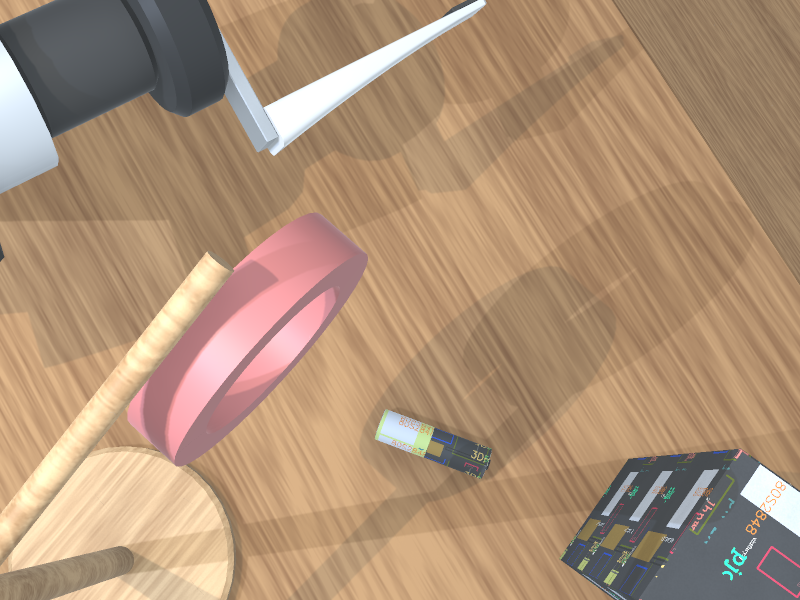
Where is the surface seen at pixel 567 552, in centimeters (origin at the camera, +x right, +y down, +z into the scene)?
(9.4, 14.1, 62.9)

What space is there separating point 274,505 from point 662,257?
27.0 cm

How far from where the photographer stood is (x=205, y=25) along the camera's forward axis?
0.449 meters

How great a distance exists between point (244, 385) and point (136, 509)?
0.655 ft

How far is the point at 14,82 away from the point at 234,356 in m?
0.142

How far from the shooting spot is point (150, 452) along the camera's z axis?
0.639m

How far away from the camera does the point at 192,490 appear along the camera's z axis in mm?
634

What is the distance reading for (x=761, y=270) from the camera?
2.190 ft

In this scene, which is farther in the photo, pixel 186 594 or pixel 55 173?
pixel 55 173

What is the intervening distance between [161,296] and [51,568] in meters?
0.212

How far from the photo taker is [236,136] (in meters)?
0.681

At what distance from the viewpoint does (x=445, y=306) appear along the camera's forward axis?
66.5 cm

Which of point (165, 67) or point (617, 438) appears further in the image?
point (617, 438)

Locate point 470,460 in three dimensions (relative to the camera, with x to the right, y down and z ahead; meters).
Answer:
(0.040, 0.090, 0.632)

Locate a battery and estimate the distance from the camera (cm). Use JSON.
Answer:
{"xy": [433, 444], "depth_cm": 63.4}

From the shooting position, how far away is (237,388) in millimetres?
469

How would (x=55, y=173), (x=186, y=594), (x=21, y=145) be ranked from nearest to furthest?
(x=21, y=145) < (x=186, y=594) < (x=55, y=173)

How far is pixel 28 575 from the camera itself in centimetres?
46.0
